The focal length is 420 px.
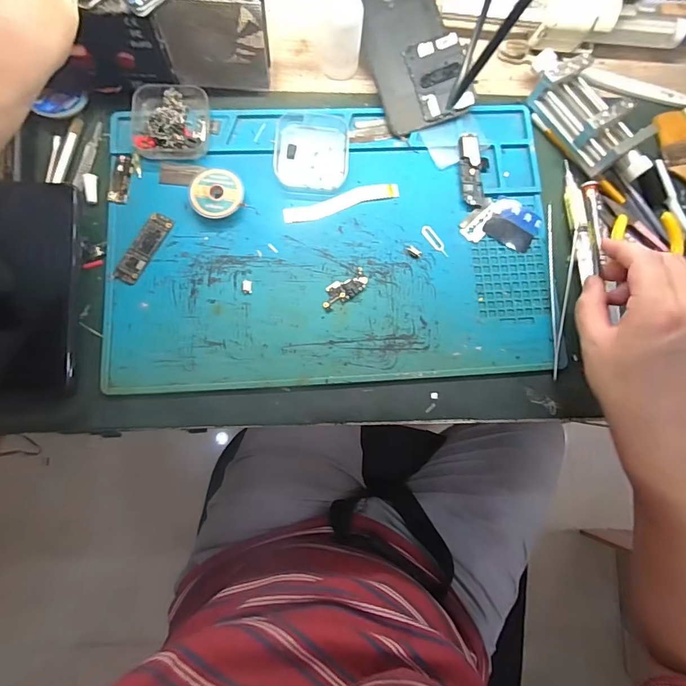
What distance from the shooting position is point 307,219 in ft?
1.209

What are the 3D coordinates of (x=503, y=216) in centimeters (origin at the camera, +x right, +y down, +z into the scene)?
(14.2, -11.2, 37.7)

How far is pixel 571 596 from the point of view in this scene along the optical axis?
1059 mm

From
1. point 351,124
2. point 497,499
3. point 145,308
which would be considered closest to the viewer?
point 145,308

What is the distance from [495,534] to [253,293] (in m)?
0.442

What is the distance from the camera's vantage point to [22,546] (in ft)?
3.387

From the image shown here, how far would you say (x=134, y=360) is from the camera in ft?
1.114

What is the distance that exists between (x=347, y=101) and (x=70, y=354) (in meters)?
0.328

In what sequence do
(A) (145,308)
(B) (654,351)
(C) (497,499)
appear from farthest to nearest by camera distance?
1. (C) (497,499)
2. (A) (145,308)
3. (B) (654,351)

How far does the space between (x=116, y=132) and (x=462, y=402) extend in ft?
1.235

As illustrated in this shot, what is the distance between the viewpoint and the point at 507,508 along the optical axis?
0.558 metres

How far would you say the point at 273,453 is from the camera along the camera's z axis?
54.8 cm

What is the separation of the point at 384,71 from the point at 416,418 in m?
0.307

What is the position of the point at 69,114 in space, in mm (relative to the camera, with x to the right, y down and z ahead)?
(-236, -198, 366)

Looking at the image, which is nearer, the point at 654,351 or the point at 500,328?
the point at 654,351

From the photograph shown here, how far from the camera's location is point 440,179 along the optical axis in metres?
0.381

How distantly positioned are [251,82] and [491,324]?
30.6cm

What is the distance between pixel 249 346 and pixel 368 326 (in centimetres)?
9.9

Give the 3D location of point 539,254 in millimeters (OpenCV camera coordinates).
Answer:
(173, -78, 374)

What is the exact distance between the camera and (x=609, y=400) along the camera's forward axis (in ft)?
0.967

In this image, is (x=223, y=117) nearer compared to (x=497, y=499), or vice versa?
(x=223, y=117)

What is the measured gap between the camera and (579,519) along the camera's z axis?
3.487ft
